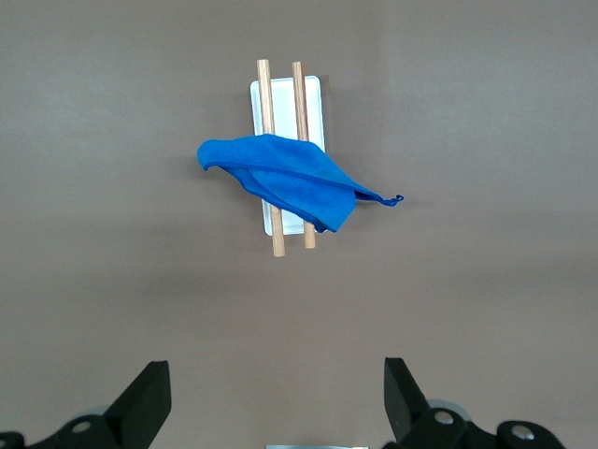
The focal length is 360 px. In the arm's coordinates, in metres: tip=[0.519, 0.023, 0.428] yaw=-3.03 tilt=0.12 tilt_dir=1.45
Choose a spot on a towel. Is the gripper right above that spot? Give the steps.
Towel: pixel (291, 177)
Where the gripper would land: (302, 212)
Error right in the picture ≈ -0.009 m
Error up in the picture ≈ 0.066 m
Picture right, in the arm's axes = (cos(yaw), sin(yaw)) = (cos(-3.03), sin(-3.03)) = (-0.994, -0.111)
Picture up, in the arm's axes = (-sin(yaw), cos(yaw)) = (0.111, -0.994)
Move = error right * picture right + error up * picture up = -0.009 * (-0.994, -0.111) + 0.066 * (0.111, -0.994) = (0.016, -0.065) m
Goal = tip + move = (0.519, 0.023) + (0.016, -0.065) = (0.535, -0.042) m
Distance to move = sqrt(0.016^2 + (-0.065)^2) = 0.067 m
Lined up (within 0.02 m)? 0.067 >= 0.02, so no
